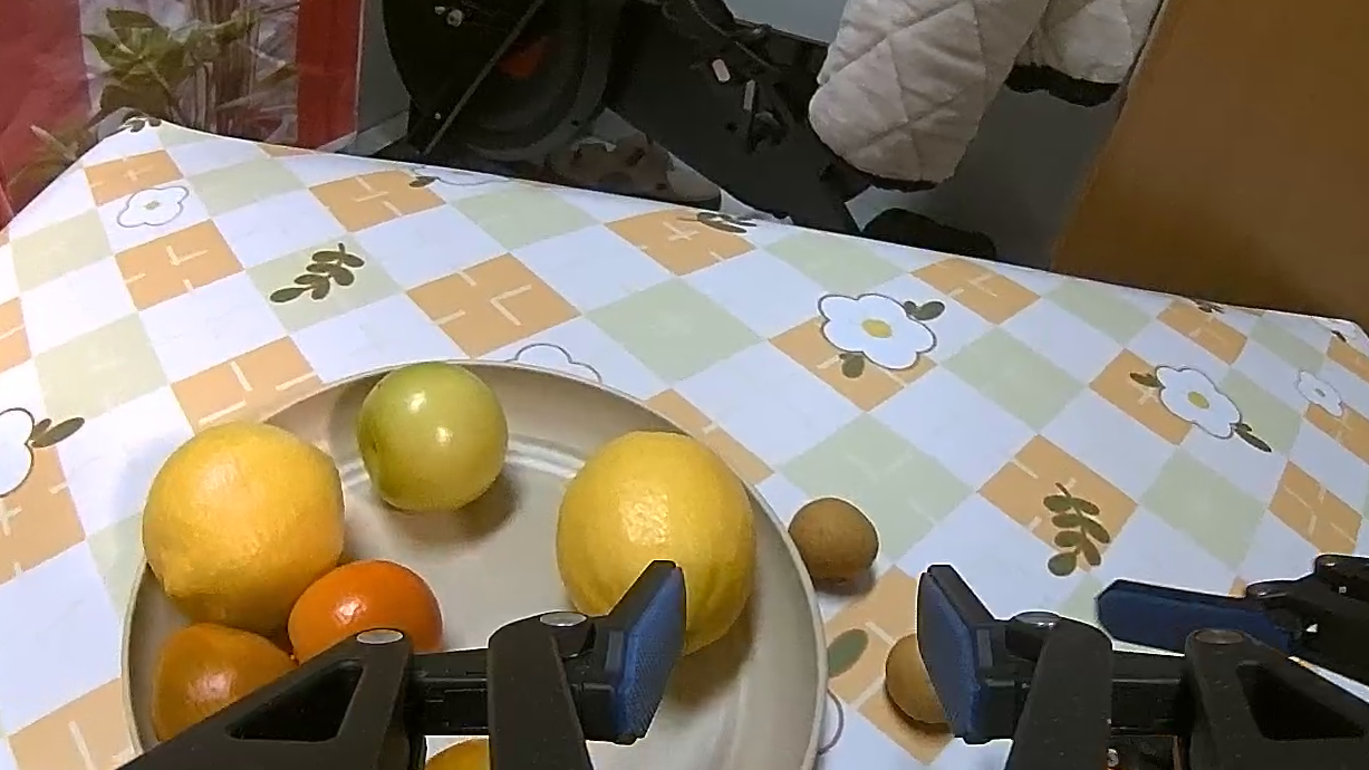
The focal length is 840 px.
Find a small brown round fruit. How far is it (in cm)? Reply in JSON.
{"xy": [831, 535], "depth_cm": 25.8}
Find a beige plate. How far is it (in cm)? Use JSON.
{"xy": [733, 735], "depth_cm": 20.9}
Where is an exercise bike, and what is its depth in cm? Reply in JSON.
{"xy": [516, 20], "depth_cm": 103.7}
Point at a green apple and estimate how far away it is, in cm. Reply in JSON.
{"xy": [428, 423], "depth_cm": 22.2}
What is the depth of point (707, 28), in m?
0.786
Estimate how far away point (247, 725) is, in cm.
6.9
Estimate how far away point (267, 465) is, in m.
0.182
